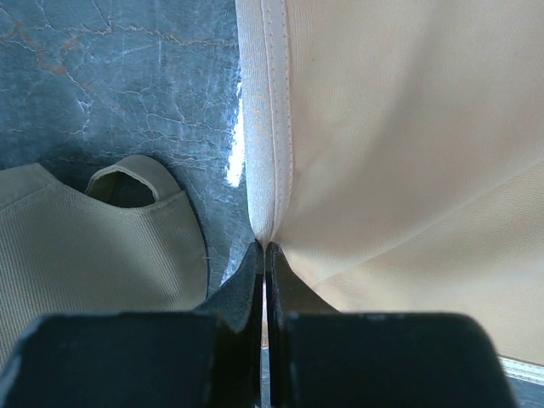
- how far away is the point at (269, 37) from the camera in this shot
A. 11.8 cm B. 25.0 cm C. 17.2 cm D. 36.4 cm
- A
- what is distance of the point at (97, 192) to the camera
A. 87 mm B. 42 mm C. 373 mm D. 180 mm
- D
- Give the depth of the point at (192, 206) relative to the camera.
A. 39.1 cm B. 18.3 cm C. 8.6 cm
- B
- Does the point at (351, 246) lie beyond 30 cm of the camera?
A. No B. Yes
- A
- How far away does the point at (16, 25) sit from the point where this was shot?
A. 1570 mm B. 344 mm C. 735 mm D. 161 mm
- D
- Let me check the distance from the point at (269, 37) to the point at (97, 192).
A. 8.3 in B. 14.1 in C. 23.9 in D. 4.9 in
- D
